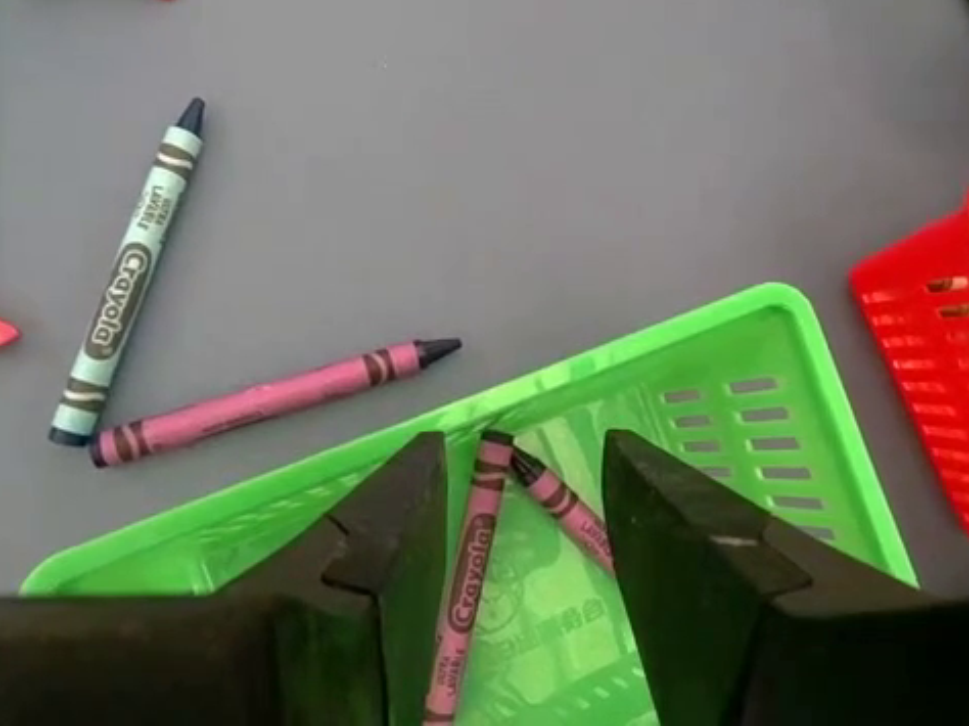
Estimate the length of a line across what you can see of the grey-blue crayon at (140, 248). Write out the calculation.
Real size ≈ 8.9 cm
Edges: (66, 444), (198, 98)
Apparent size = √((198 - 66)² + (444 - 98)²) = 370 px
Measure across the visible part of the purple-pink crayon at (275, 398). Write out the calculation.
Real size ≈ 9.1 cm
Edges: (90, 454), (461, 344)
Apparent size = √((461 - 90)² + (454 - 344)²) = 387 px
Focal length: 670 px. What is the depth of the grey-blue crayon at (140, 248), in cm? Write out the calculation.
Distance from the camera = focal length · real size / apparent size = 670 · 8.9 / 370 = 16.1 cm
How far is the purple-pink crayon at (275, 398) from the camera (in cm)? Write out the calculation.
Distance from the camera = focal length · real size / apparent size = 670 · 9.1 / 387 = 15.8 cm
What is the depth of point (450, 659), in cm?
16.0
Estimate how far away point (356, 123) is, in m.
0.177
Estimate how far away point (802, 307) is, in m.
0.132
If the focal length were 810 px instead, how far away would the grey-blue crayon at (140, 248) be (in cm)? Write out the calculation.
Distance from the camera = focal length · real size / apparent size = 810 · 8.9 / 370 = 19.5 cm
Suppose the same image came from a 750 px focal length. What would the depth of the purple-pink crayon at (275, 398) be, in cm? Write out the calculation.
Distance from the camera = focal length · real size / apparent size = 750 · 9.1 / 387 = 17.6 cm
